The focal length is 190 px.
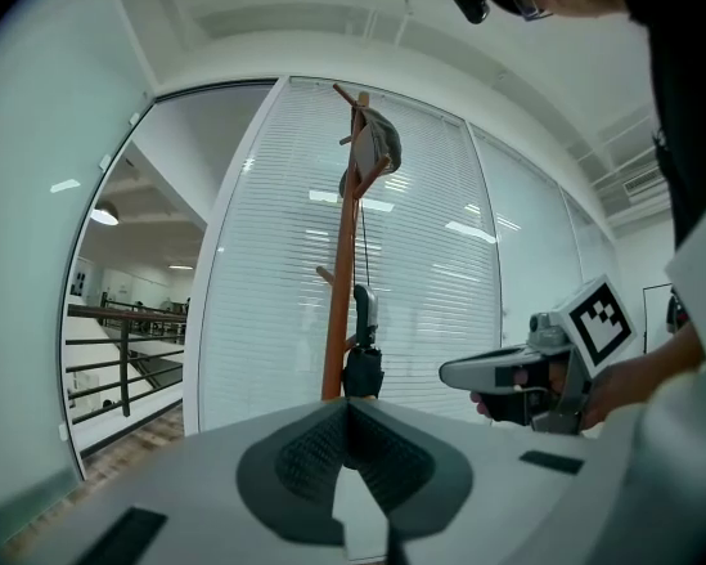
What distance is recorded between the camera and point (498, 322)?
675mm

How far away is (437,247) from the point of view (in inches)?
26.98

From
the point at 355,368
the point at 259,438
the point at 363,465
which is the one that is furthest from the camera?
the point at 355,368

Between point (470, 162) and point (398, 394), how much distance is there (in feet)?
3.686

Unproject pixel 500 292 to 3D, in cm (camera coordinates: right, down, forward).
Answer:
(61.4, 3.1, 70.2)

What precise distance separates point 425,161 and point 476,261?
491 mm

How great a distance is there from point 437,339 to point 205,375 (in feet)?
2.452

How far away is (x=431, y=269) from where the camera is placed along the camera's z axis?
25.95 inches

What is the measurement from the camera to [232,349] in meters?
0.482

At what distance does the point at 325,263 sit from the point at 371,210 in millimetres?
252

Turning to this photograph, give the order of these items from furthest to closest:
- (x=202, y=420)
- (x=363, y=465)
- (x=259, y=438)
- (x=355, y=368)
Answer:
(x=202, y=420) → (x=355, y=368) → (x=363, y=465) → (x=259, y=438)

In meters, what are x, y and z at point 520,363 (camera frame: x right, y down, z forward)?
(0.149, 0.068, 0.133)

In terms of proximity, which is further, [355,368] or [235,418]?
[235,418]

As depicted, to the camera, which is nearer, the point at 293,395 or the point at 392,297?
the point at 293,395

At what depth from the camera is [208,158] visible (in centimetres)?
173.8

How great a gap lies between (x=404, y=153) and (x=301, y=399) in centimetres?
101.5

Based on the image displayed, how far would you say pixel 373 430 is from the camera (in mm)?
75

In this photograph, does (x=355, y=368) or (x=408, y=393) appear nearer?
(x=355, y=368)

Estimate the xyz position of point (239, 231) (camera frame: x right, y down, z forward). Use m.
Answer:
(-0.359, -0.171, 0.562)

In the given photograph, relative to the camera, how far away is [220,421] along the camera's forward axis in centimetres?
42.0

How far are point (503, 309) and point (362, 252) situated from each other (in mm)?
621

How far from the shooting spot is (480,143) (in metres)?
0.943

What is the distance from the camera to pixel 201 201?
1747mm
